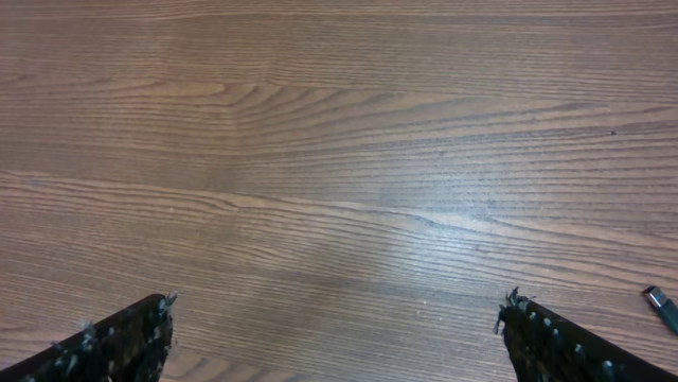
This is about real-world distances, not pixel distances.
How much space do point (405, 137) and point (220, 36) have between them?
0.799 feet

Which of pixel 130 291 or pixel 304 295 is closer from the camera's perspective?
pixel 304 295

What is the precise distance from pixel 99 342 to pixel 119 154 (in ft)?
1.240

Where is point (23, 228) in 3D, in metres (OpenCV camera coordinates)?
(-0.353, 0.041, 0.379)

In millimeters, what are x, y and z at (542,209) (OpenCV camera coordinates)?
(187, 16, 316)

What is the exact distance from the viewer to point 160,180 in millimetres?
369

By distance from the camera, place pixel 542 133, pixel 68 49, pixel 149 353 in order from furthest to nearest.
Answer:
pixel 68 49, pixel 542 133, pixel 149 353

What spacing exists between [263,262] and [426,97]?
233 mm

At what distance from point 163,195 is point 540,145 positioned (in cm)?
38.5

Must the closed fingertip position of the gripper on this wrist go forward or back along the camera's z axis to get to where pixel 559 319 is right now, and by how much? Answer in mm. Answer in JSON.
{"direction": "back", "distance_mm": 17}

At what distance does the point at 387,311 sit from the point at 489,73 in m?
0.256

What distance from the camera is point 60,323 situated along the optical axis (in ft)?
1.160

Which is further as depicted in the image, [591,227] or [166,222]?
[166,222]

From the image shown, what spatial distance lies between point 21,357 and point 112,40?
1.189 ft

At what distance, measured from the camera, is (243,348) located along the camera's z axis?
0.325 m

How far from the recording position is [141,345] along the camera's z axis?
0.084 metres

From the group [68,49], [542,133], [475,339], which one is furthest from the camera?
[68,49]

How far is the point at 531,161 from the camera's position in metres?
0.325

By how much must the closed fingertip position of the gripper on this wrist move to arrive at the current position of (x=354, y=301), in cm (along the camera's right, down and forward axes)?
(1.4, 6.9, 22.5)

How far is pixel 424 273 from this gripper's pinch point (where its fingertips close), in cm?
23.9

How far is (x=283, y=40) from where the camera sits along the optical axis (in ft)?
1.260

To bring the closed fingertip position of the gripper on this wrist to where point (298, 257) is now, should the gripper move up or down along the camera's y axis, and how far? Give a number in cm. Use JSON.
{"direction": "down", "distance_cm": 3.0}

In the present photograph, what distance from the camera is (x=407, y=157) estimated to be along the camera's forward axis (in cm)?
34.1

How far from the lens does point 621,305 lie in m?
0.293

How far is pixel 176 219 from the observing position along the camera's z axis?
358 millimetres

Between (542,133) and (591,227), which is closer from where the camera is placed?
(591,227)

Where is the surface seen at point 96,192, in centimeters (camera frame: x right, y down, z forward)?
(-26.9, 0.1, 37.6)
